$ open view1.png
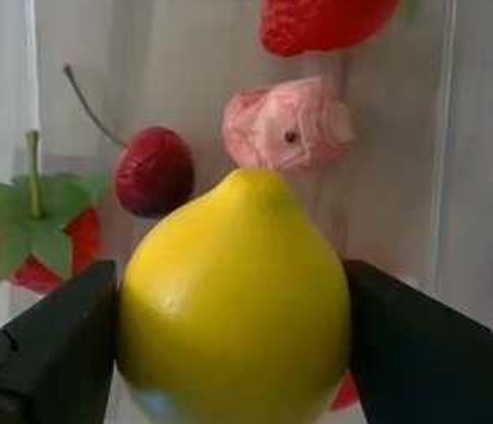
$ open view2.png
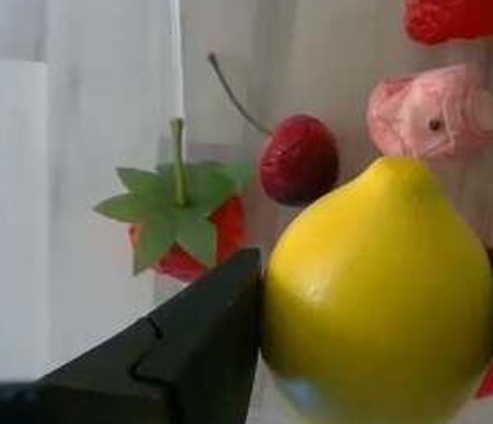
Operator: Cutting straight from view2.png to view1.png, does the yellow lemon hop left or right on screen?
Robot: Left.
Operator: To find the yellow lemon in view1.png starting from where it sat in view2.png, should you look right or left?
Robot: Left.
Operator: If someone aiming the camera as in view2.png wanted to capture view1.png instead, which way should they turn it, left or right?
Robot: Right.
